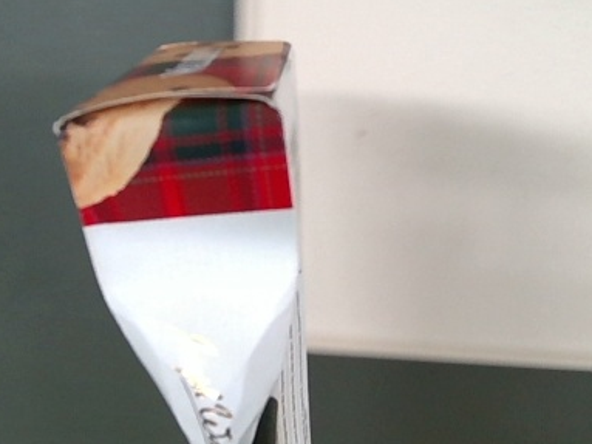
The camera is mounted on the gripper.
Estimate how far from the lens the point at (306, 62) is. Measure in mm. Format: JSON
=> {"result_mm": 329}
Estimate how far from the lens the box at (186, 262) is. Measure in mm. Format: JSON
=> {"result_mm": 124}
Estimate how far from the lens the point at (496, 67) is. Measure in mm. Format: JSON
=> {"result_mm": 327}
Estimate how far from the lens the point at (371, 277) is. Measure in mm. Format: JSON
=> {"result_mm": 369}
